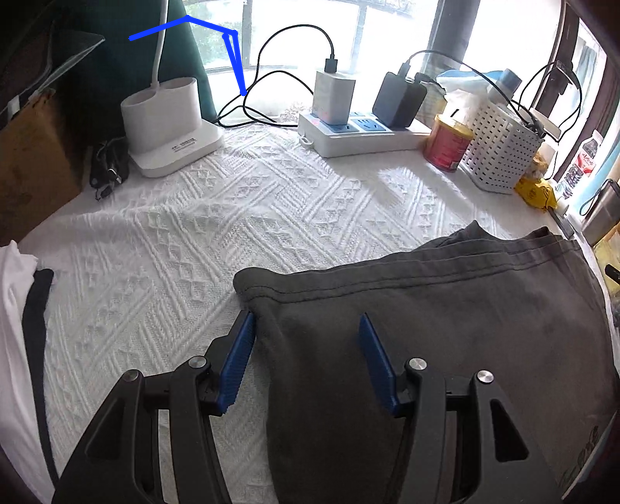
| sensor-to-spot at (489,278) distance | 0.147 m |
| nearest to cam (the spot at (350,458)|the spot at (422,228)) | The spot at (350,458) |
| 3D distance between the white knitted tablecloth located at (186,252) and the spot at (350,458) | 0.150 m |
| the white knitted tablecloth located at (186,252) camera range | 0.140 m |
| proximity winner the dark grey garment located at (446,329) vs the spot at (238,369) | The spot at (238,369) |
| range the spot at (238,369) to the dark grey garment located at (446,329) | 0.119 m |
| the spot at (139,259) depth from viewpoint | 0.130 m |
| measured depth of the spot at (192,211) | 0.160 m |
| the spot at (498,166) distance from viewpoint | 0.217 m |
